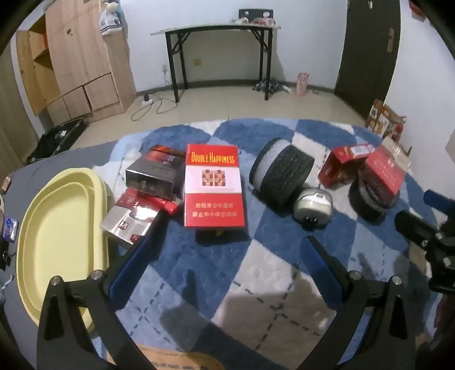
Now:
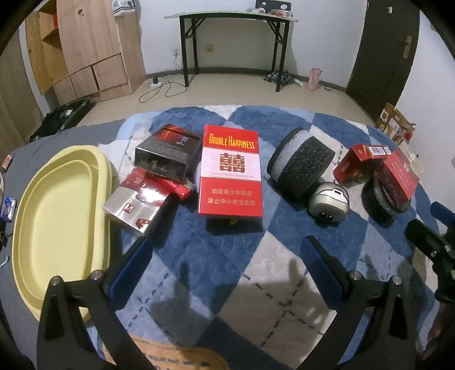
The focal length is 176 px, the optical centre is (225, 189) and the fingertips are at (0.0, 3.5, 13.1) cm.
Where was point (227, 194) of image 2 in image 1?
[210, 207]
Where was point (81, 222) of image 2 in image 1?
[81, 240]
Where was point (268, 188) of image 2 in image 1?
[253, 198]
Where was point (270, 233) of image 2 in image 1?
[256, 241]
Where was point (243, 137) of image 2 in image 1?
[223, 152]
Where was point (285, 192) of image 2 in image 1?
[268, 201]
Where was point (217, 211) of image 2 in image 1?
[201, 223]
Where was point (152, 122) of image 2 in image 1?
[142, 142]
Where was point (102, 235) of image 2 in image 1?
[100, 250]
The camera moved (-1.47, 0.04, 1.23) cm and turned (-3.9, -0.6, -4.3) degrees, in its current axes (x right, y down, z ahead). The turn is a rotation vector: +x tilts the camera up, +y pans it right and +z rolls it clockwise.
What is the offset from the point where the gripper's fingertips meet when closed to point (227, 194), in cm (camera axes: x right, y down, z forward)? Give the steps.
In image 1: (210, 207)
Lens distortion: small
With the camera's turn undone = (210, 207) rotated by (3.9, 0.6, 4.3) degrees = (211, 194)
Shift in x = 211 − 227 = -16 px
Pixels from centre = 211 − 225 = -14 px
Depth = (focal length × move right − pixels from centre × move ahead) ÷ shift = (176 × (-1.47) − (-14) × 1.23) ÷ (-16) = (-258.72 − (-17.22)) ÷ (-16) = -241.5 ÷ (-16) = 15.1 cm
Right of the camera = (x − centre x) × depth ÷ focal length = (227 − 225) × 15.1 ÷ 176 = 0.2 cm
Down from the camera = (y − centre y) × depth ÷ focal length = (194 − 189) × 15.1 ÷ 176 = 0.4 cm
Offset = (right, down, depth) − fingertips = (0.2, 0.4, 15.1) − (0.0, 3.5, 13.1) = (0.2, -3.1, 2.0) cm
Is that point where the fingertips would close? no
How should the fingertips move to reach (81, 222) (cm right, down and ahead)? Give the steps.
In image 1: (81, 240)
Lens distortion: too large to triangulate
Depth by eye ≈ 17.5 cm
Right of the camera ≈ -19.4 cm
Down from the camera ≈ 4.5 cm
Offset = (right, down, depth) − fingertips = (-19.4, 4.5, 17.5) − (0.0, 3.5, 13.1) = (-19.4, 1.0, 4.4) cm
Is that point where the fingertips would close? no
